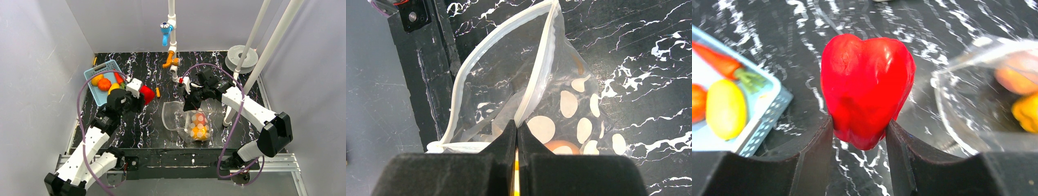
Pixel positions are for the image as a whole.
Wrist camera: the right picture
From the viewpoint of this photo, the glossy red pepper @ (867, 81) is 0.110 m away.
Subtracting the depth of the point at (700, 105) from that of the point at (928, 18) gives 0.066 m.
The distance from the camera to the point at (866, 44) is 0.112 m.
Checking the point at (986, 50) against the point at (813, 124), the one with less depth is the point at (986, 50).
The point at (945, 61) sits 0.362 m from the camera.
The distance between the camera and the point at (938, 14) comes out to 0.387 m.
